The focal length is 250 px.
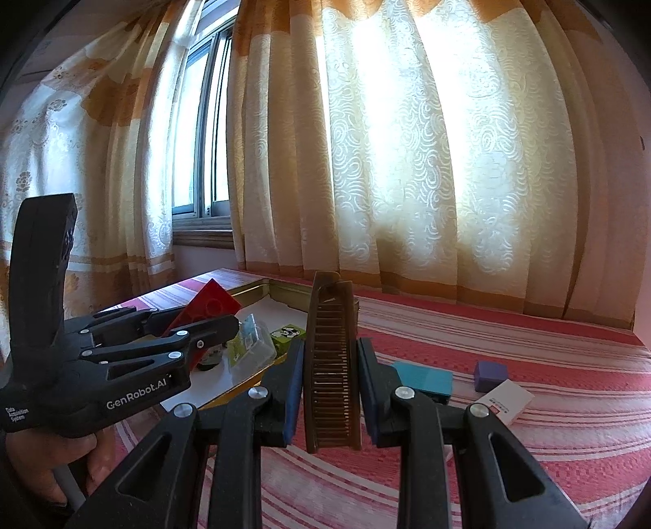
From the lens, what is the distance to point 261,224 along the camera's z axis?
0.602 metres

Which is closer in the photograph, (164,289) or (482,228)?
(482,228)

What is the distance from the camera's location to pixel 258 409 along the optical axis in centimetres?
6.9

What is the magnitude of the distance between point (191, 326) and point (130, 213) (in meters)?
1.096

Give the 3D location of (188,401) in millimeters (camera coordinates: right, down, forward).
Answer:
(-140, 121, 199)

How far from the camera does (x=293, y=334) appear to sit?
0.285 meters

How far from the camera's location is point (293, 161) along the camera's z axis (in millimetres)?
512

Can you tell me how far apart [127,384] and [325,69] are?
2.035 ft

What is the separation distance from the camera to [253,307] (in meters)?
0.419

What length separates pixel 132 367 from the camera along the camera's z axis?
0.083m

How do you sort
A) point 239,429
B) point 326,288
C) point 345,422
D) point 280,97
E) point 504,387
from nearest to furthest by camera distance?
point 239,429 < point 345,422 < point 326,288 < point 504,387 < point 280,97

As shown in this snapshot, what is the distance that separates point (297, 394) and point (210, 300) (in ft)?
0.358

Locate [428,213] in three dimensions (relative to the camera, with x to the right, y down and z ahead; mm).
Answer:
(180, -121, 418)

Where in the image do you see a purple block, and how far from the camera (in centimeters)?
(490, 374), 21.8 centimeters

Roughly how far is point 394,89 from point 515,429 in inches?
22.26

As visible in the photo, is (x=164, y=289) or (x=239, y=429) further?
(x=164, y=289)

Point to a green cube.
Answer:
(287, 336)

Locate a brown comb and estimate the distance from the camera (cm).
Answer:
(332, 358), 10.8 cm

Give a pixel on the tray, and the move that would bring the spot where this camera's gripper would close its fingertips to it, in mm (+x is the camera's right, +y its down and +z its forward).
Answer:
[281, 291], offset (-85, -17, 308)

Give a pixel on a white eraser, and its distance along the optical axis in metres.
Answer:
[509, 401], 0.167 metres

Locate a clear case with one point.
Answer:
(252,342)

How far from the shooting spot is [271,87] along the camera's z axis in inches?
18.13

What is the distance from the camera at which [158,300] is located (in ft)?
1.492
